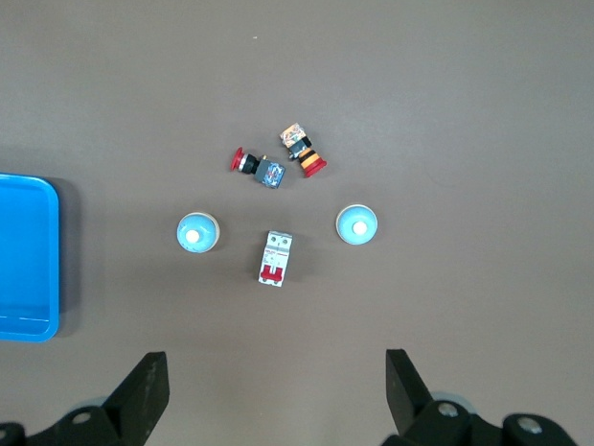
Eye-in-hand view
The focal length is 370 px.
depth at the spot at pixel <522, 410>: 64.0 cm.
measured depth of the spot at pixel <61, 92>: 56.1 cm.
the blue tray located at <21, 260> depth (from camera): 59.9 cm.
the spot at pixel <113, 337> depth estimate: 62.3 cm.
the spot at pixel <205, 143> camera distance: 57.2 cm.
